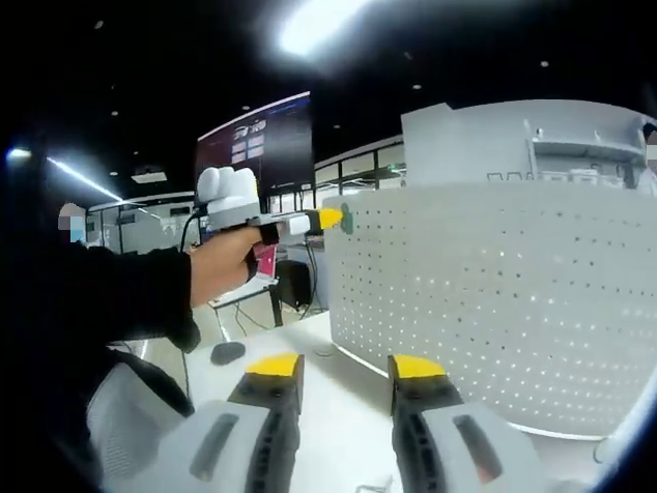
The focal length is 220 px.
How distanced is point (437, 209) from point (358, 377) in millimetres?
363

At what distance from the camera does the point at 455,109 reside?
219.7cm

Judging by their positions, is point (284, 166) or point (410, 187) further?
point (284, 166)

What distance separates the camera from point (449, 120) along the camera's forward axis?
2.24 metres

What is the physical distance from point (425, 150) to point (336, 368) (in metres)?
2.94

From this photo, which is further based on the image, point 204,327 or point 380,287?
point 204,327

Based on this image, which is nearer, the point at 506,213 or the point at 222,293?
the point at 506,213

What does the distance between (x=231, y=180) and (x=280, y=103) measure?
1.983 feet

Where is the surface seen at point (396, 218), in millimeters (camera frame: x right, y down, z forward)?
(107, -46, 335)

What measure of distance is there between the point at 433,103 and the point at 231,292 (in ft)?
10.33

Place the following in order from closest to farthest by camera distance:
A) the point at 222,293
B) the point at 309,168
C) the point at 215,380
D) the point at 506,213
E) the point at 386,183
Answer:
1. the point at 506,213
2. the point at 222,293
3. the point at 215,380
4. the point at 309,168
5. the point at 386,183

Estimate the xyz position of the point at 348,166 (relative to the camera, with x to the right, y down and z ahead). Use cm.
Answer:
(43.2, -178.1, 461.8)

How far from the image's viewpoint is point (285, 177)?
0.67 m

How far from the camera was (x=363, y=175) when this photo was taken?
14.462 feet

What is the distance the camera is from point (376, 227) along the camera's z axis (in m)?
0.37

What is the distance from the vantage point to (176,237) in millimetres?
4782

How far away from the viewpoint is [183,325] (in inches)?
8.30

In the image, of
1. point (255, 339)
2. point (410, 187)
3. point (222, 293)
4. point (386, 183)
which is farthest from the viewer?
point (386, 183)

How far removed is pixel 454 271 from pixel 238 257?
280 millimetres

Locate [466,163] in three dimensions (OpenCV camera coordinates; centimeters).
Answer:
(170.9, -106.4, 220.3)

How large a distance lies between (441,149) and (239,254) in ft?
9.71

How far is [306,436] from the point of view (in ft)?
0.82

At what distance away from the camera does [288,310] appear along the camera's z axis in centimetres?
278.8
